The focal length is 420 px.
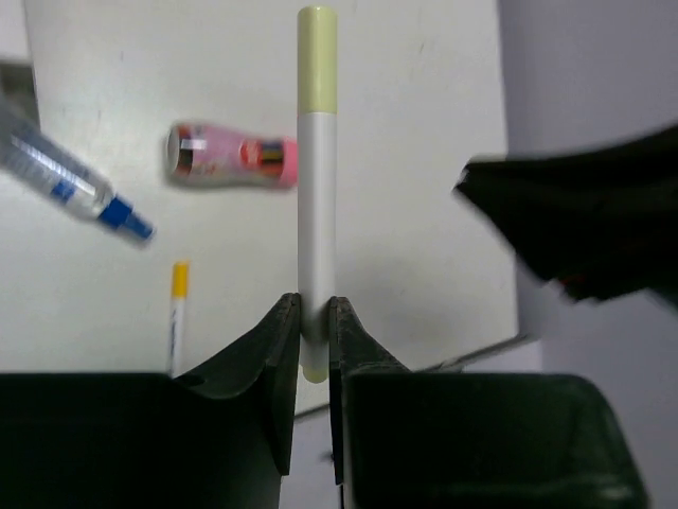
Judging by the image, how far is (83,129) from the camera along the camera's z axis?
1.057 feet

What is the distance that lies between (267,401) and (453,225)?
1.692ft

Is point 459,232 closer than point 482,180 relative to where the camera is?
No

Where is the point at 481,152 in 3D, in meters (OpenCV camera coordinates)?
(0.212, -0.150, 0.585)

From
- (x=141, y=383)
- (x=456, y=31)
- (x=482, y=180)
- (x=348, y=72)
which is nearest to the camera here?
(x=141, y=383)

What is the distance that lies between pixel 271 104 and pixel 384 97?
0.149 meters

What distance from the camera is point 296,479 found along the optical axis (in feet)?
1.393

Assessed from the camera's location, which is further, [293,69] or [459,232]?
[459,232]

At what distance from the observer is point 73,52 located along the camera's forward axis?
0.318 meters

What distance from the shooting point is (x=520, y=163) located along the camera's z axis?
241 millimetres

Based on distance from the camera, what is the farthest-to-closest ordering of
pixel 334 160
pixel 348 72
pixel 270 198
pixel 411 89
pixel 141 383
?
1. pixel 411 89
2. pixel 348 72
3. pixel 270 198
4. pixel 334 160
5. pixel 141 383

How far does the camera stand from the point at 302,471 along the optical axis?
0.429 metres

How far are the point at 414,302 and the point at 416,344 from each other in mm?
52

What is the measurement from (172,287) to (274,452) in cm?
30.4

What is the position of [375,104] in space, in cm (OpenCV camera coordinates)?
(5.2, -17.8, 48.0)

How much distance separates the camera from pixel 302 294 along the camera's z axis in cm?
14.8

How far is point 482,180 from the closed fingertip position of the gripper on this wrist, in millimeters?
148

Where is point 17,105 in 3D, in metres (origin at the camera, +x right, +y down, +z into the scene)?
(-0.228, -0.111, 0.299)

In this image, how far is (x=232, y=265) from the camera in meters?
0.389

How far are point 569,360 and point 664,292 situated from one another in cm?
47.7

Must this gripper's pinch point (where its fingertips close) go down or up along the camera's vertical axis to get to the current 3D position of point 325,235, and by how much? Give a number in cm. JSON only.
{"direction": "up", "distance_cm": 2.5}

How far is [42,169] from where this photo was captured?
293 mm

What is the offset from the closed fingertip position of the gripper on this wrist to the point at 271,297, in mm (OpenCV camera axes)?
(-53, 21, 262)

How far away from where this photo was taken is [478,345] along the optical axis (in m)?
0.586

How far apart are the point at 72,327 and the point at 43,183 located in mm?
110

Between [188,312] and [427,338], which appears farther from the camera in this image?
[427,338]

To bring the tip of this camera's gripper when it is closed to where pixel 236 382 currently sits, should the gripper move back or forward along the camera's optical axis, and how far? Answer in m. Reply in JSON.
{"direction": "back", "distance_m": 0.076}
